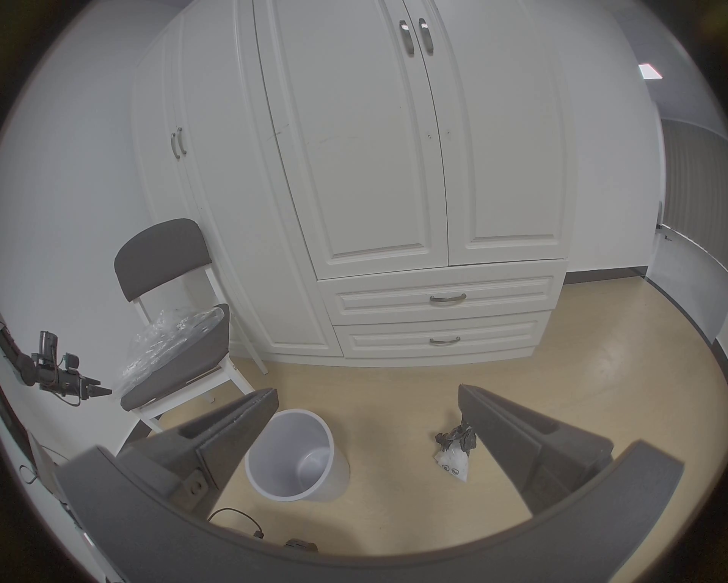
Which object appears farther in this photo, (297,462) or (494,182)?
(297,462)

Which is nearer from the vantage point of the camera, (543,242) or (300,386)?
(543,242)

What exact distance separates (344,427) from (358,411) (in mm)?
78

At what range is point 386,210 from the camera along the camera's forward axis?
18.75 inches

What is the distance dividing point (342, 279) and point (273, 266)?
0.244 meters

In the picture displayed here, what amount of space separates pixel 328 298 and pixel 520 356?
0.799 meters

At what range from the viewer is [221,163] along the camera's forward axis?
45.5 centimetres

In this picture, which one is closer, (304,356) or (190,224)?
(190,224)

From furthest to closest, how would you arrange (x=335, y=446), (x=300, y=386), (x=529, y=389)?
(x=300, y=386) → (x=529, y=389) → (x=335, y=446)

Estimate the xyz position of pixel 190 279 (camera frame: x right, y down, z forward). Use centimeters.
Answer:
(-81.4, -6.1, 73.6)

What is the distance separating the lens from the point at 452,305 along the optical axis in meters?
0.578

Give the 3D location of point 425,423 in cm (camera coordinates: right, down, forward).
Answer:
(20.4, 43.4, 56.6)

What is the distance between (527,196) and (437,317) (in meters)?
0.436

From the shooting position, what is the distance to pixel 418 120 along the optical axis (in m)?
0.350

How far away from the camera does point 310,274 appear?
613 mm

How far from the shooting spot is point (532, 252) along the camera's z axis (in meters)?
0.449

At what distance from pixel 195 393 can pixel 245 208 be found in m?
0.546

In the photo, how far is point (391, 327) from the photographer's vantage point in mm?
671

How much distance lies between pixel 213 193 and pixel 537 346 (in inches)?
55.13

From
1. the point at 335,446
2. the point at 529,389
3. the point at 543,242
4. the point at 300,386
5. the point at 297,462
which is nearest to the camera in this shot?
the point at 335,446

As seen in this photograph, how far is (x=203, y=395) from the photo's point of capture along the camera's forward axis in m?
0.777

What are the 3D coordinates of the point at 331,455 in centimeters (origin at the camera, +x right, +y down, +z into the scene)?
(-6.7, 33.9, 33.6)

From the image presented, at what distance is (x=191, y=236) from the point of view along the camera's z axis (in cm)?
54.3
